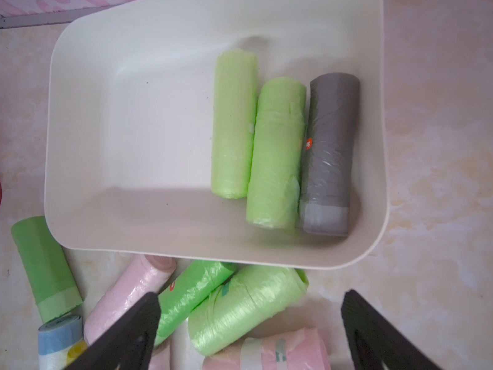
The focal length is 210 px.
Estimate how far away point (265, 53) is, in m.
0.263
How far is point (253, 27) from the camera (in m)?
0.249
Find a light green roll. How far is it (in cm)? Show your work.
Position in the image: (274, 190)
Endpoints: (270, 228), (284, 77)
Size in the image = √((284 − 270)² + (228 − 77)²) = 152 px
Physical size ≈ 14.0 cm
Depth = focal length × physical size ÷ size in the image = 210 × 14.0 ÷ 152 = 19.3 cm
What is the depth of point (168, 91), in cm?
29.8
